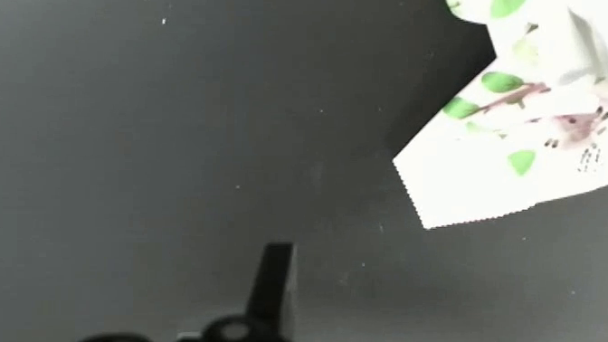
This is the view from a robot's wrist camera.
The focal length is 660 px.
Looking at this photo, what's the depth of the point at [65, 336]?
Approx. 0.44 meters.

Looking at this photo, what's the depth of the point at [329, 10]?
Approx. 0.31 meters.

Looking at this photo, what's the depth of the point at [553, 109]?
Approx. 0.29 meters.

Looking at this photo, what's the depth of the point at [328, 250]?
Approx. 0.39 meters.

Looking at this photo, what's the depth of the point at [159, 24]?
Approx. 0.32 meters.

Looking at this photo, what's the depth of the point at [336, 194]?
Approx. 0.37 meters.

